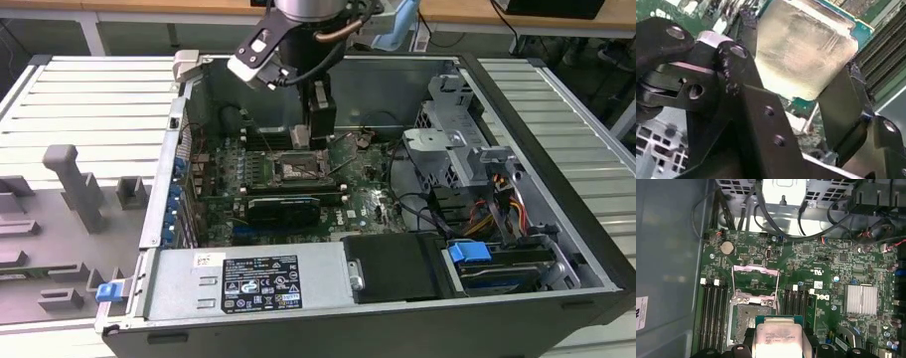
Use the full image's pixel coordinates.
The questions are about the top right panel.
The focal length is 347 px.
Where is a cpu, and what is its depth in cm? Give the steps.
Location: (804, 47)
Edges: (758, 20), (839, 69)
Span in the image = √((839 − 758)² + (69 − 20)²) = 95 px
True span ≈ 4.1 cm
Depth = focal length × true span ÷ span in the image = 347 × 4.1 ÷ 95 = 15.0 cm
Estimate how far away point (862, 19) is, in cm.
24.7
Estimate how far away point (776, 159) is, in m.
0.073
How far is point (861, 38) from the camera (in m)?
0.145
